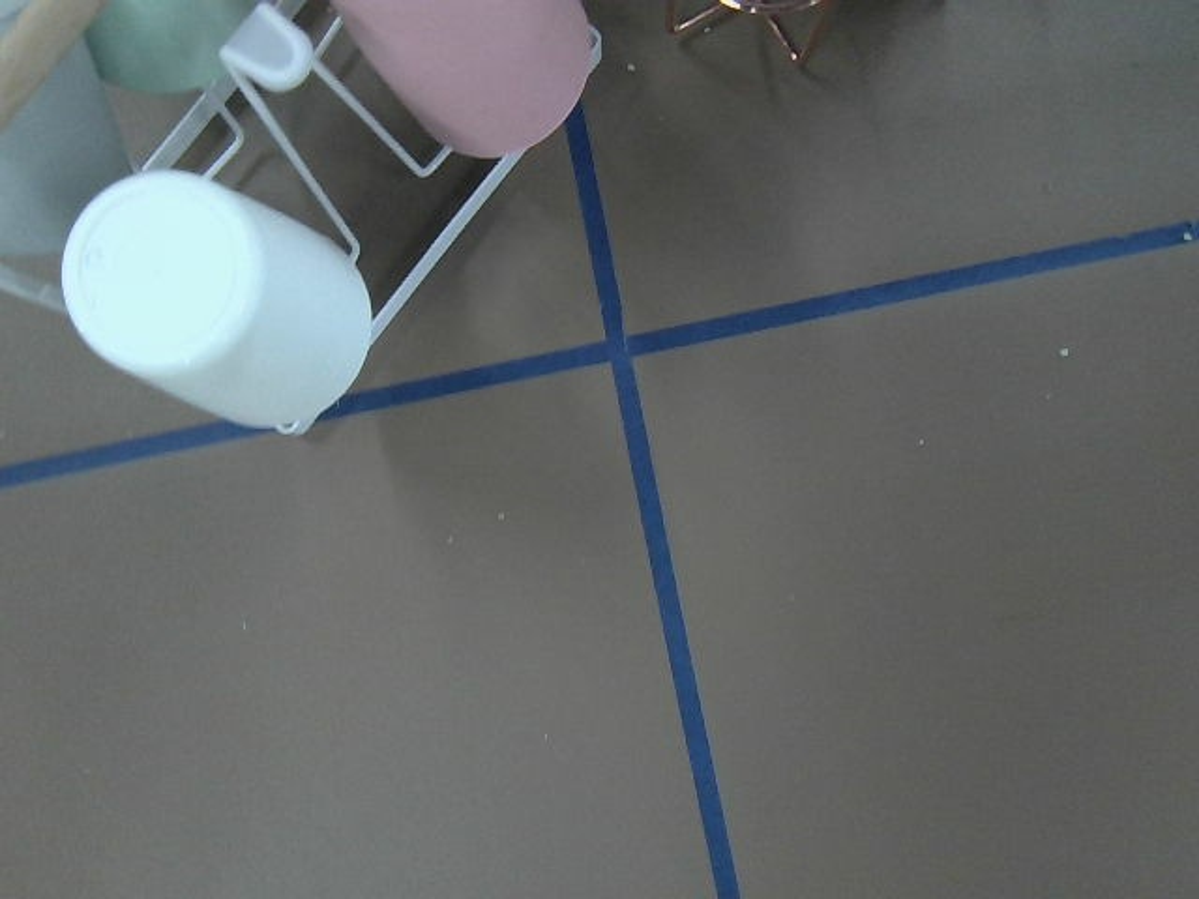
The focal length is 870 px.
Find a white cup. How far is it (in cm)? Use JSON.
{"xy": [214, 298], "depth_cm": 23.5}
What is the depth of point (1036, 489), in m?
0.389
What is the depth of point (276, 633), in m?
0.393
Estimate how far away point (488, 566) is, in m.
0.392
